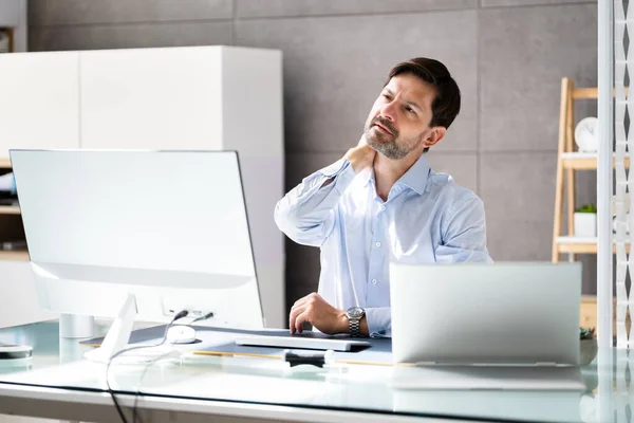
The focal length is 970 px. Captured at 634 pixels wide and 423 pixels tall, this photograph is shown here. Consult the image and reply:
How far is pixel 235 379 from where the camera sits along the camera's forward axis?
6.84 feet

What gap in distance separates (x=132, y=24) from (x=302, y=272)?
5.77ft

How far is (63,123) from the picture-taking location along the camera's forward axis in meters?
5.10

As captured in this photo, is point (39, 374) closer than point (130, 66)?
Yes

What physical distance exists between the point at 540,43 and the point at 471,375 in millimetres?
3241

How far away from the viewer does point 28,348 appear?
2.38m

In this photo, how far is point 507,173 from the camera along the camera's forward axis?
16.4 feet

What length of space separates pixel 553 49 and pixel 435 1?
26.1 inches

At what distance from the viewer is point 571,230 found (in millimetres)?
4695

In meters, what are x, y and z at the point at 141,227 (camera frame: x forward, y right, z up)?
(2.28, -0.41, -0.04)

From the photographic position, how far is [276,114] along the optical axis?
5109 mm

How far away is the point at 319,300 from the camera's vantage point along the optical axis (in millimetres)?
2646

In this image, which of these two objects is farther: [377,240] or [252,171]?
[252,171]

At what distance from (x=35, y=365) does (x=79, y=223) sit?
0.35m

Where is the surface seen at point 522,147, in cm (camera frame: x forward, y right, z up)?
(498, 106, 33)

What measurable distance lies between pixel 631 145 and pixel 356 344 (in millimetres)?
1386

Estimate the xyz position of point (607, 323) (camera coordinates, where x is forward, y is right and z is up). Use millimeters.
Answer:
(3189, 955, -367)

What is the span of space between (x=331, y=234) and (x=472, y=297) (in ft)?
3.63

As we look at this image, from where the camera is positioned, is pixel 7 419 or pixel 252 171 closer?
pixel 7 419

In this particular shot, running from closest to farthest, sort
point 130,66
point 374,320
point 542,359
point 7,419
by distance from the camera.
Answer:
point 542,359, point 374,320, point 7,419, point 130,66

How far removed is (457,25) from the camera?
5051 mm

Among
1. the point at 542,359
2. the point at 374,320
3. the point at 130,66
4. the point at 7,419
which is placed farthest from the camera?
the point at 130,66

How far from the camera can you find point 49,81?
5.13 metres
